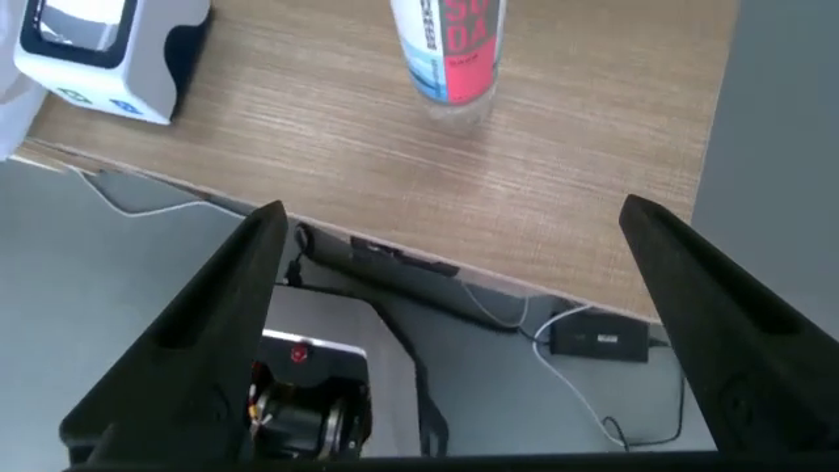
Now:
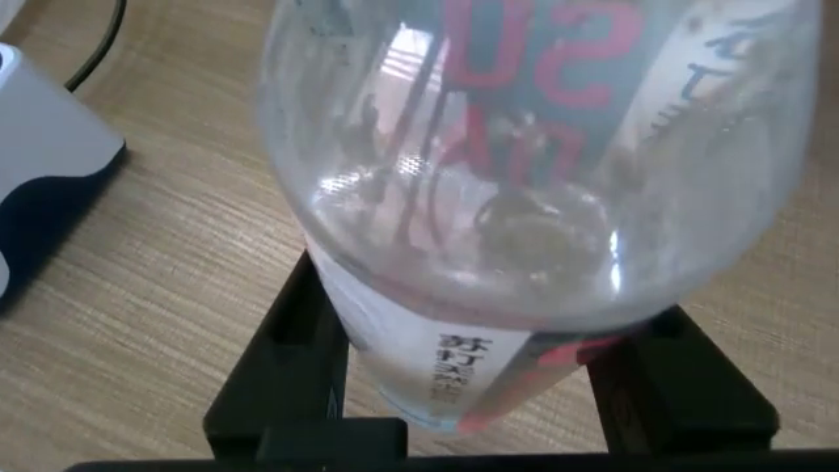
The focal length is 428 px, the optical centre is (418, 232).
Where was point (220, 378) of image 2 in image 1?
[306, 130]
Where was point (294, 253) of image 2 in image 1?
[332, 56]
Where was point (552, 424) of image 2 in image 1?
[493, 125]
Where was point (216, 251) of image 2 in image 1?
[285, 62]
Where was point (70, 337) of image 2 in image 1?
[217, 123]
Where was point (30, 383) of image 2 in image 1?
[205, 148]
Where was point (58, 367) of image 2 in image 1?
[216, 139]
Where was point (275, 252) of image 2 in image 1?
[321, 57]
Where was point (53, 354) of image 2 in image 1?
[211, 133]
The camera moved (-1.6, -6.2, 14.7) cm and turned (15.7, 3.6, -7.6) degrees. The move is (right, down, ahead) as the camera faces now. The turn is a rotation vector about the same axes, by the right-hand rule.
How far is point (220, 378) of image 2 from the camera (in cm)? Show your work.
In image 1: (306, 130)
Lens distortion: small
Corrected for the turn = (306, 130) rotated by (-15.7, -3.6, 7.6) degrees = (287, 233)
Parallax in y = 233 - 378 = -145 px
Pixels from centre = 233 - 232 = 1 px
Depth = (focal length * move down - pixels from centre * move ahead) / parallax = (428 * (-6.2) - 1 * 14.7) / (-145) = (-2653.6 - 14.7) / (-145) = -2668.3 / (-145) = 18.4 cm
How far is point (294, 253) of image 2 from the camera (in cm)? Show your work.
In image 1: (332, 56)
Lens distortion: small
Corrected for the turn = (332, 56) rotated by (-15.7, -3.6, 7.6) degrees = (326, 170)
Parallax in y = 170 - 253 = -83 px
Pixels from centre = 170 - 232 = -62 px
Depth = (focal length * move down - pixels from centre * move ahead) / parallax = (428 * (-6.2) - (-62) * 14.7) / (-83) = (-2653.6 - (-911.4)) / (-83) = -1742.2 / (-83) = 21.0 cm
